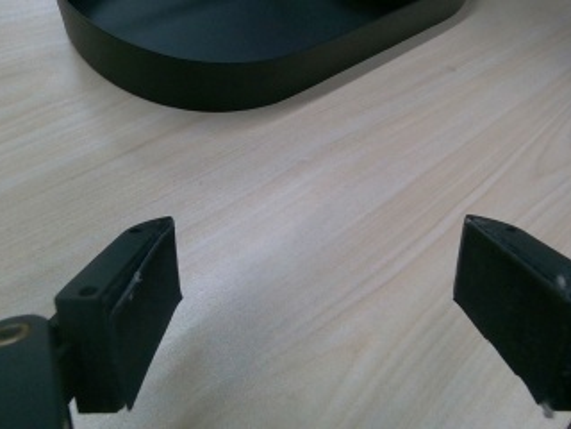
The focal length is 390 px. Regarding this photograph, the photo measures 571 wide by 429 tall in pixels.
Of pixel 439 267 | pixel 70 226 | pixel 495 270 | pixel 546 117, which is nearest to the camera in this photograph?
pixel 495 270

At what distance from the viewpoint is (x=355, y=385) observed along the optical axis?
13.8cm

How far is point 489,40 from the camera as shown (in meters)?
0.26

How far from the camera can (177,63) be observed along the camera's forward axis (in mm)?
160

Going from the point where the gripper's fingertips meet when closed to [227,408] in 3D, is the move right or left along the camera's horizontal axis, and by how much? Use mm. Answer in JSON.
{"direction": "left", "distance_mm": 27}

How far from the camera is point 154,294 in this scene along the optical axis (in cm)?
8.1

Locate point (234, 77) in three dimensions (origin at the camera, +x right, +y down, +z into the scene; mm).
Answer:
(-22, -60, 170)

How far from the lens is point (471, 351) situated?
151 millimetres

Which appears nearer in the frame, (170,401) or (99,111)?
(170,401)

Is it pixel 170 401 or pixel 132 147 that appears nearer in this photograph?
pixel 170 401

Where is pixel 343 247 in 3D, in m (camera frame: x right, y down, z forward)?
(0.024, 0.014, 0.164)

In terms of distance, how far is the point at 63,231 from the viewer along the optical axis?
14.5cm

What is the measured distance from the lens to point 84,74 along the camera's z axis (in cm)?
18.2

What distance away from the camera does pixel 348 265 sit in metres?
0.16

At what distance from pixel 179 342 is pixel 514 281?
10.5 cm

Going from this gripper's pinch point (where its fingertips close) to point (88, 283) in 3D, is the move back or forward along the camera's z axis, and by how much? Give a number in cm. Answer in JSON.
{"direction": "back", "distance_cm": 4.7}

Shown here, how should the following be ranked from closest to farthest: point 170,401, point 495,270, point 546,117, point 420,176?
point 495,270 < point 170,401 < point 420,176 < point 546,117

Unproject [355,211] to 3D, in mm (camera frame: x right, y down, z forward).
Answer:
(32, -1, 174)

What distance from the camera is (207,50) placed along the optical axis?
20.5cm

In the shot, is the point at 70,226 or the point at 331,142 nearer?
the point at 70,226

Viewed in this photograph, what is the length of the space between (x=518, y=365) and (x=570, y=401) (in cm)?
1.0

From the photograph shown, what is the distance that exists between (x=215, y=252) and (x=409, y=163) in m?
0.11

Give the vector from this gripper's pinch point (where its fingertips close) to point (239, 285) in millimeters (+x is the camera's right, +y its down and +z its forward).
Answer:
(-26, 19, 35)

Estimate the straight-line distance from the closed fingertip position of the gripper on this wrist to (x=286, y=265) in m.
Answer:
0.04

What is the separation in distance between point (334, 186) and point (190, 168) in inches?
2.57
